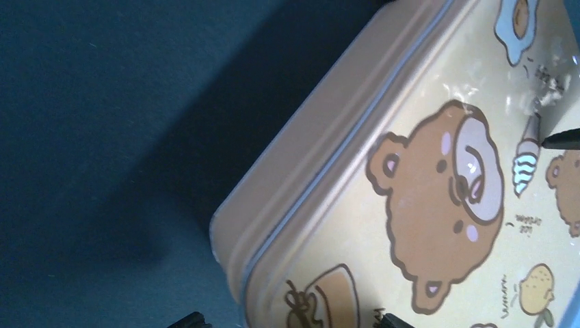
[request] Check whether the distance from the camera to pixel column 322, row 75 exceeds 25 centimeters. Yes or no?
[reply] No.
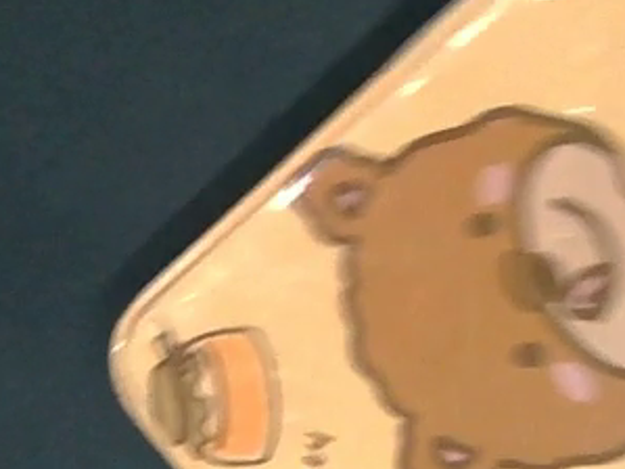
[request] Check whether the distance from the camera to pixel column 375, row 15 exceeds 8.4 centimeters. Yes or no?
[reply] Yes.
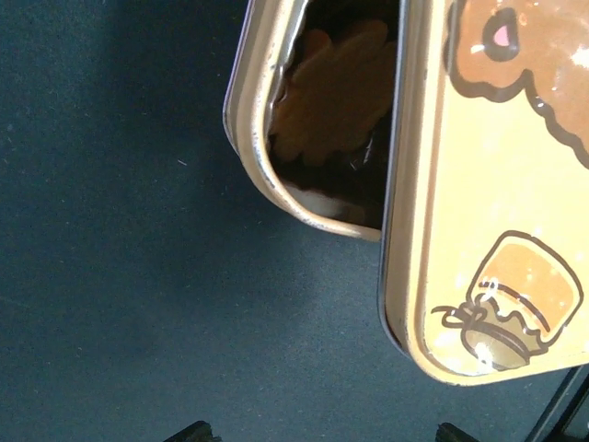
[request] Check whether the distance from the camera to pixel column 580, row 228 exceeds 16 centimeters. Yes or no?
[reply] No.
